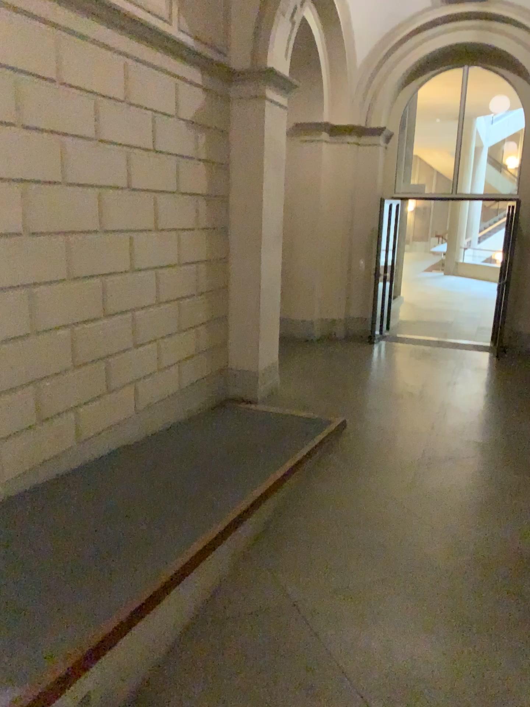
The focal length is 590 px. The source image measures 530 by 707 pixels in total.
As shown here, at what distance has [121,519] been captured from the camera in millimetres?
3150

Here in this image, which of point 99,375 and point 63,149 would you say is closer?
point 63,149

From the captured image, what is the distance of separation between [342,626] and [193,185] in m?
3.63

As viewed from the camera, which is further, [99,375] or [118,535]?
[99,375]

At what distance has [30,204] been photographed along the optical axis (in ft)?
10.6

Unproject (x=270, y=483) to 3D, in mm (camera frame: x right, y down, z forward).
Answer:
(29, 864, 3855)

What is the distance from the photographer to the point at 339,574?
125 inches

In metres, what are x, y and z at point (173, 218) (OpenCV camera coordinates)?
(-0.74, -1.07, 4.71)

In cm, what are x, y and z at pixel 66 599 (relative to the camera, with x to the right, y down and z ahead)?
(-82, 101, 240)

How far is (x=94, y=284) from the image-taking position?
3.84 metres

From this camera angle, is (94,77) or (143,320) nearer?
(94,77)

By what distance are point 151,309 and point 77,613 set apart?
2616 mm

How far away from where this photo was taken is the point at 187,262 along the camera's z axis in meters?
4.98

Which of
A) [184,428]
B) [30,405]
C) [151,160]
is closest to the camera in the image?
[30,405]

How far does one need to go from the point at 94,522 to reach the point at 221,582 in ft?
2.42

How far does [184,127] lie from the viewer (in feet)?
15.7

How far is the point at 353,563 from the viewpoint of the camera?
327 cm

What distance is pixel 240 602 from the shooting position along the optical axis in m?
2.91

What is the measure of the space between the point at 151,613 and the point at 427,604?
1.40 m

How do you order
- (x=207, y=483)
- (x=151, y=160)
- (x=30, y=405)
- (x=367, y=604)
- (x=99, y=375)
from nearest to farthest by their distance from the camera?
(x=367, y=604) → (x=30, y=405) → (x=207, y=483) → (x=99, y=375) → (x=151, y=160)

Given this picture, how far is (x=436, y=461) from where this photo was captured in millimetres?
4602

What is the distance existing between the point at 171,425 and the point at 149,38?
2.91 meters

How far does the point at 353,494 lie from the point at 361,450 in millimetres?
766
